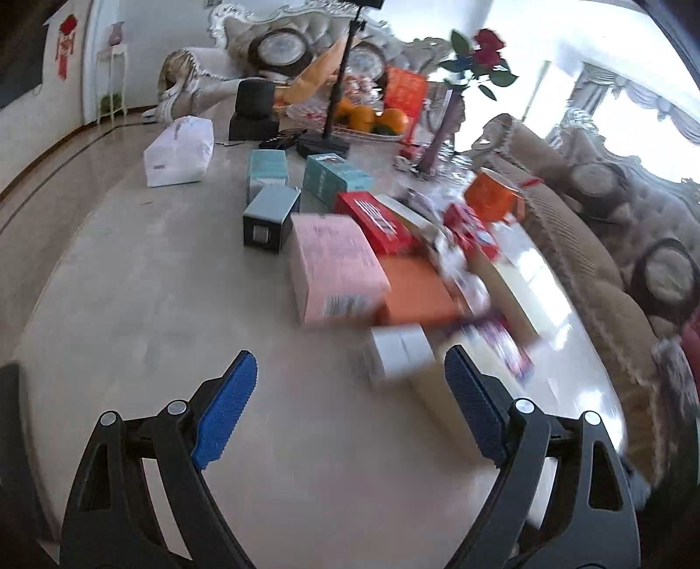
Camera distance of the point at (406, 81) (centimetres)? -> Maybe 53 centimetres.
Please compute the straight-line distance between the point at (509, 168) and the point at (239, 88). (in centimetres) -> My estimate is 117 centimetres.
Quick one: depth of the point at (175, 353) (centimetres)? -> The point at (175, 353) sits about 16 centimetres away.
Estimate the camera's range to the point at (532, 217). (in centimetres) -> The depth is 83 centimetres.
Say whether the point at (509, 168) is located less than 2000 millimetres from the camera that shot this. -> yes
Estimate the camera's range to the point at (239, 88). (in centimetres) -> Approximately 38 centimetres.
